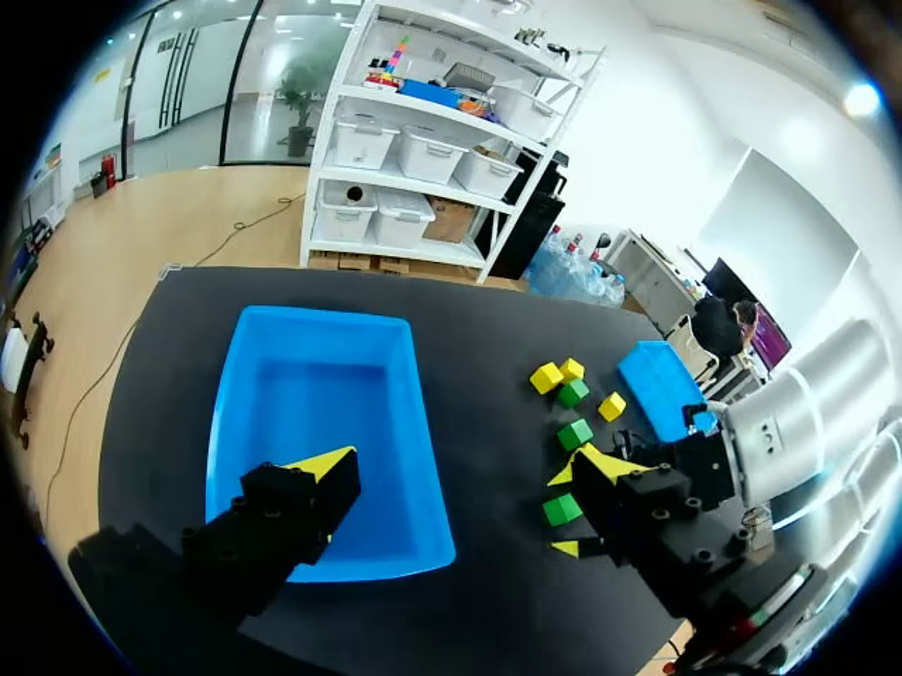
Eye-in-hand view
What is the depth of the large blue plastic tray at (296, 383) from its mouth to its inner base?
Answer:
About 6.9 cm.
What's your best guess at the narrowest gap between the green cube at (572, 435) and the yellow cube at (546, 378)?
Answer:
About 6.1 cm.
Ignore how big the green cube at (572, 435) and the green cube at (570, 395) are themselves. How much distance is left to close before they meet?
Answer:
About 4.4 cm.
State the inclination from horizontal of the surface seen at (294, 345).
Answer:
About 87 deg.
